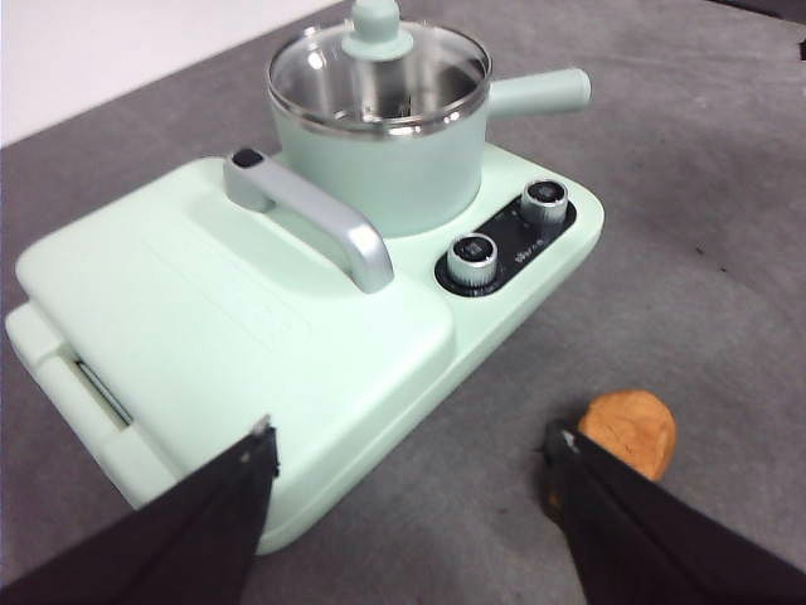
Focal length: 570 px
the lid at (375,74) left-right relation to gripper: left
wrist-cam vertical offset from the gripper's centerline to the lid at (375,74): up 0.08 m
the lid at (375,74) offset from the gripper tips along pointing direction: 0.32 m
